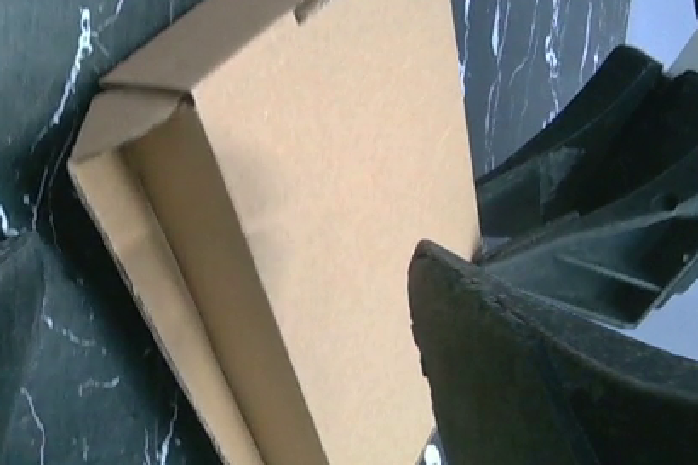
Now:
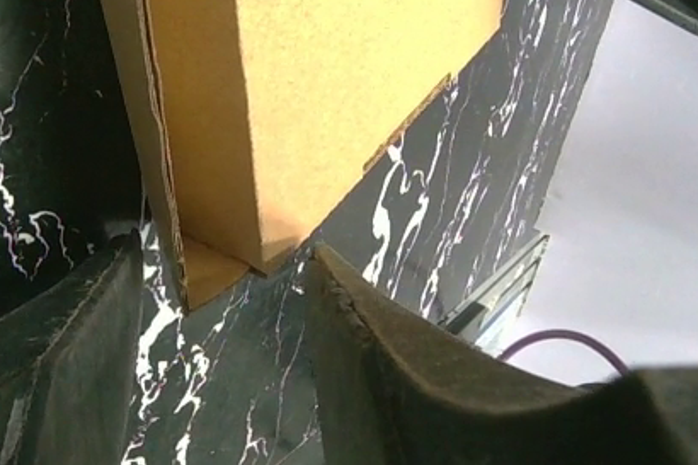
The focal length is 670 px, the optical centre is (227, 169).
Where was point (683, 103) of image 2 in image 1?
hidden
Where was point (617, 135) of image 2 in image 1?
hidden
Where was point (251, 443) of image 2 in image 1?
out of view
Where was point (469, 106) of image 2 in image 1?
hidden
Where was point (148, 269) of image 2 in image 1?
out of view
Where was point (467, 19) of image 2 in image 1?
hidden
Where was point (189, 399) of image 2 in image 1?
out of view
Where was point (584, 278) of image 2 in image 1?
hidden
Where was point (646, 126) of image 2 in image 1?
hidden
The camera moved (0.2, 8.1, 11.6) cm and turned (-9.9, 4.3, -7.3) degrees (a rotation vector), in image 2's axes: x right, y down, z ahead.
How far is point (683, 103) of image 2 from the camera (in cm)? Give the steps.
Match in image 1: hidden, so can't triangulate
Estimated depth ≈ 56.5 cm
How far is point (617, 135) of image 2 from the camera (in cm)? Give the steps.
Match in image 1: hidden, so can't triangulate
Estimated depth ≈ 60.0 cm
